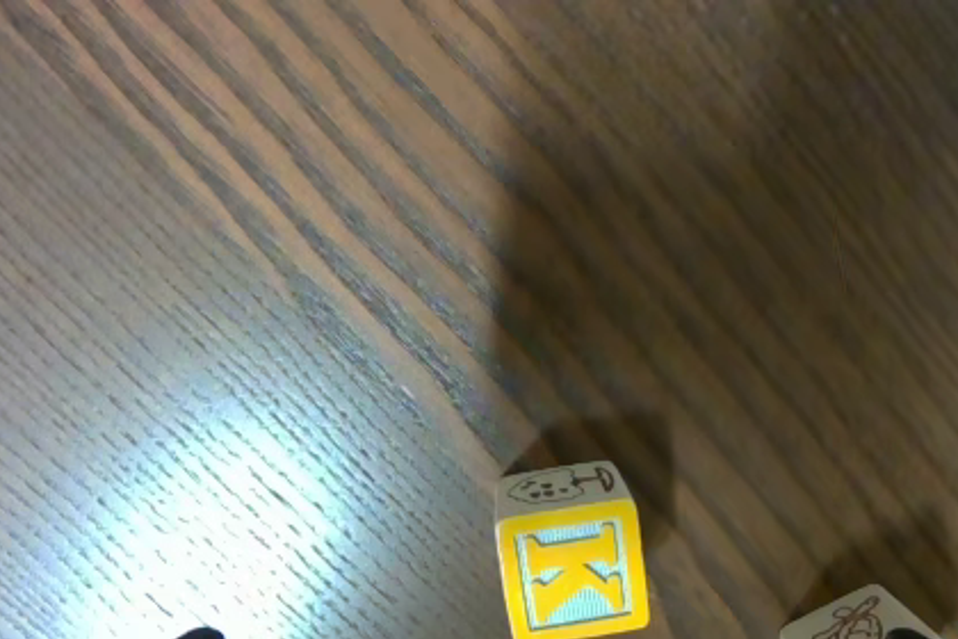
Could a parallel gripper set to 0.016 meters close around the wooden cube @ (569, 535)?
no
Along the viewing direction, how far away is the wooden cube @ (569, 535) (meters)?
Depth: 0.154 meters.
